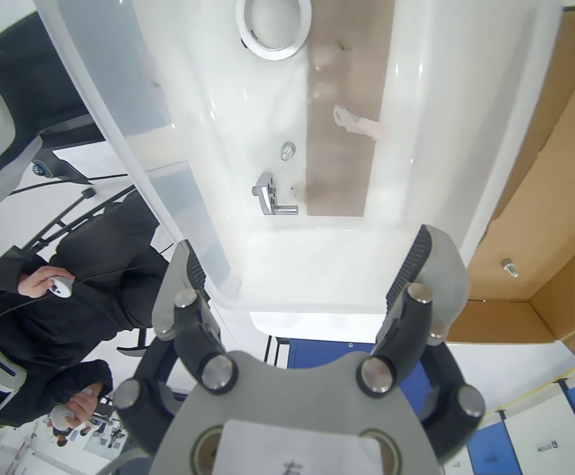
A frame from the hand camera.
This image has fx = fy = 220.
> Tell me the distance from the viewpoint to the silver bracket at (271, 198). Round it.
approximately 21 centimeters
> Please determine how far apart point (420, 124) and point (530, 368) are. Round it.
approximately 324 centimeters
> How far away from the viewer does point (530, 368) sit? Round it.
approximately 197 centimeters
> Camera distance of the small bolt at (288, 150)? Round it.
approximately 19 centimeters
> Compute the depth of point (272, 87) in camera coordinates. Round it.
approximately 17 centimeters
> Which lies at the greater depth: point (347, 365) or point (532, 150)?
point (532, 150)
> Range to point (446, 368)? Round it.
approximately 7 centimeters
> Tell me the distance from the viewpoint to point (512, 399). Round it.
approximately 262 centimeters
